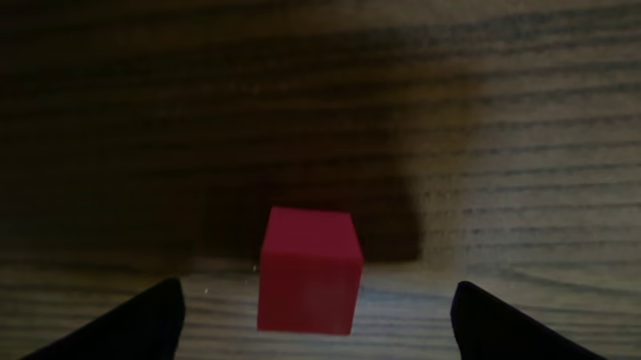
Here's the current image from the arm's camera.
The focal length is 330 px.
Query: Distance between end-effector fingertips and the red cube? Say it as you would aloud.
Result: One inch.
